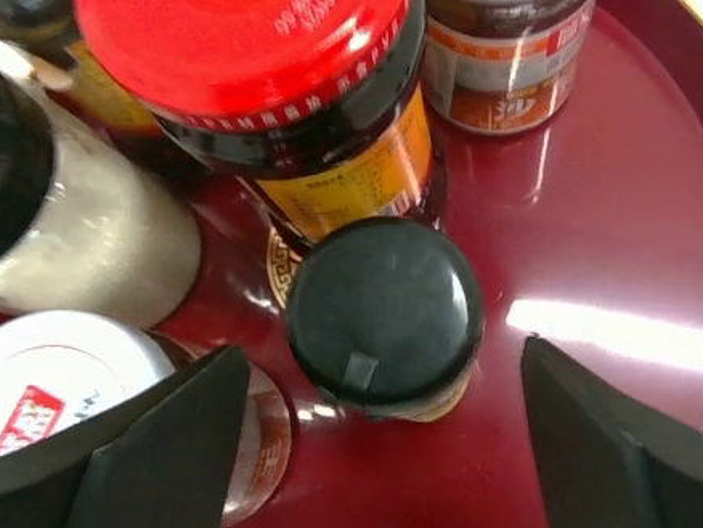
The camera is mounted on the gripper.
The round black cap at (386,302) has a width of 38 mm.
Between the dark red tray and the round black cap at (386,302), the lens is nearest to the round black cap.
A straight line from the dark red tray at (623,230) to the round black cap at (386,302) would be 144 mm long.
